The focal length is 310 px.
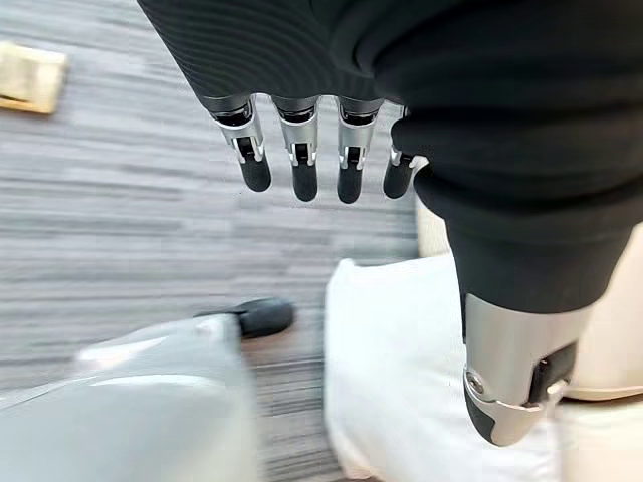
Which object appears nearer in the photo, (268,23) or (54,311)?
(268,23)

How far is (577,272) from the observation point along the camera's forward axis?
5.5 centimetres

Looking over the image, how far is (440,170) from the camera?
6.1 centimetres

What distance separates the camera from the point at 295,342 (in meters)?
0.60

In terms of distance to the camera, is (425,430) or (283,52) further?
(425,430)

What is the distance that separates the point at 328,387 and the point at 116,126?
0.60 metres

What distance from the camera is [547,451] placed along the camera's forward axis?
341mm

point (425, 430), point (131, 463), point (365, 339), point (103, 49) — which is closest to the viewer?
point (131, 463)

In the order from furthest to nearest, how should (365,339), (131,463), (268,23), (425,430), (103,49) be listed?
(103,49) → (365,339) → (425,430) → (131,463) → (268,23)

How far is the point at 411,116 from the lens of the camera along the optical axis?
6.0cm

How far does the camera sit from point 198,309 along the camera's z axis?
55.9 centimetres

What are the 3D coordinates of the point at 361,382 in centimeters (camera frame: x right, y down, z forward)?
(4.7, 19.1, 48.5)

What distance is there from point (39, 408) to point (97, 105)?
1.956ft

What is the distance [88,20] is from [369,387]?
0.81 meters

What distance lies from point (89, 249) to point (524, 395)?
63.1 cm

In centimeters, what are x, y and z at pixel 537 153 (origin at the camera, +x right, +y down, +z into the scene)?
(3.0, -1.5, 4.6)

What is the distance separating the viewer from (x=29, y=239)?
19.52 inches

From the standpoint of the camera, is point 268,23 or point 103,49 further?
point 103,49

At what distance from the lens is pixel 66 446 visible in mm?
138

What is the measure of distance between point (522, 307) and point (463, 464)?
387 mm

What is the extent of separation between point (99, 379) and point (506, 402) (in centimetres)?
22.9

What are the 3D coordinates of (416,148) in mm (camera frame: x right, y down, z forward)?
(17, -22, 63)

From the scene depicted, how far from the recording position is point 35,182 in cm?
51.2
